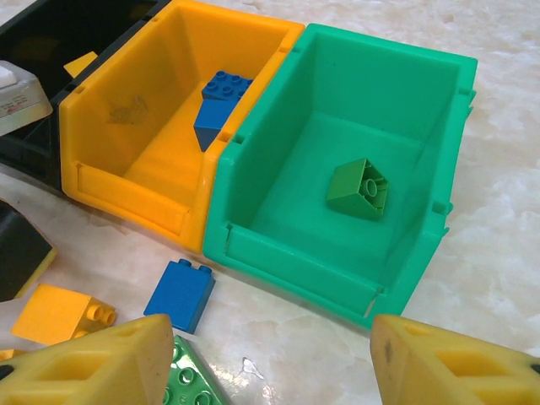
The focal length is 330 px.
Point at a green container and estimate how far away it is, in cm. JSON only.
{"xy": [351, 97], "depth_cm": 27.1}
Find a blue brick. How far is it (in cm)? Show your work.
Position in the image: (184, 287)
Edges: (159, 283), (206, 304)
Apparent size = √((206 - 159)² + (304 - 283)²) = 51 px
True size ≈ 3.4 cm
Depth = focal length · true size / apparent size = 330 · 3.4 / 51 = 22.0 cm
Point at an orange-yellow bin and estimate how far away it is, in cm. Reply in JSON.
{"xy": [136, 164], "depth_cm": 28.5}
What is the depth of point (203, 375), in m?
0.186
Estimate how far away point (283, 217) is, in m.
0.250
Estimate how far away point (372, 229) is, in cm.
24.1
